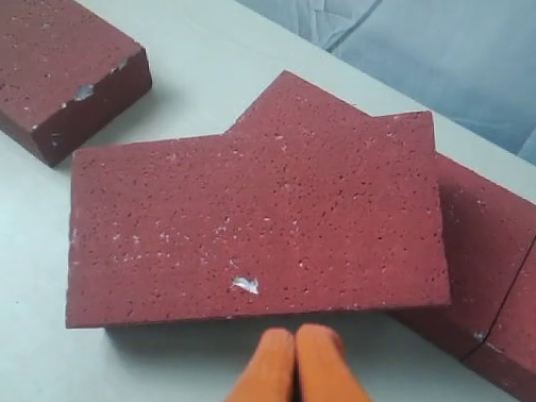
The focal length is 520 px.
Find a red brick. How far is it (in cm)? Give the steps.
Pixel: (331, 220)
Edges: (71, 231), (438, 209)
Apparent span = sqrt((438 - 71)^2 + (231 - 209)^2) = 368 px
Real span ≈ 23.9 cm
Depth = focal length * real span / apparent span = 520 * 23.9 / 368 = 33.8 cm
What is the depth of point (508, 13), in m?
0.399
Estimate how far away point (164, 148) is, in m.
0.350
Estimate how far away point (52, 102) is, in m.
0.411
